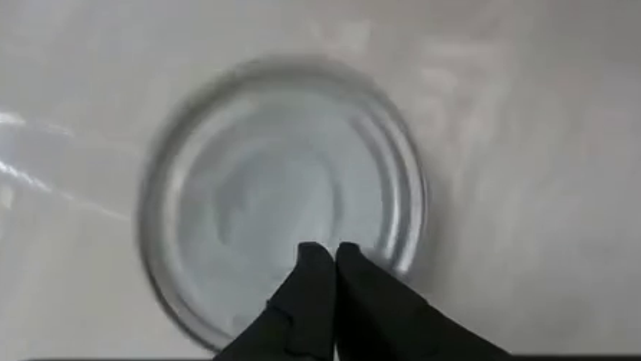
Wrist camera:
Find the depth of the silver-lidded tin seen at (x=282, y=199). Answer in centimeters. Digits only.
16.7
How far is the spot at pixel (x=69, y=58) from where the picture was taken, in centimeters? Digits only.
21.7
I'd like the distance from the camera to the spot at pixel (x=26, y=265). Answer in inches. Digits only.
7.7
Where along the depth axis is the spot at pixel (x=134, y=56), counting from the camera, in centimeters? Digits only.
20.6
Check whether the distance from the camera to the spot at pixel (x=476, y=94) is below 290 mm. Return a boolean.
True
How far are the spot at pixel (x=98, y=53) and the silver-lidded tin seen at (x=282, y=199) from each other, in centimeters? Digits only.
12.1
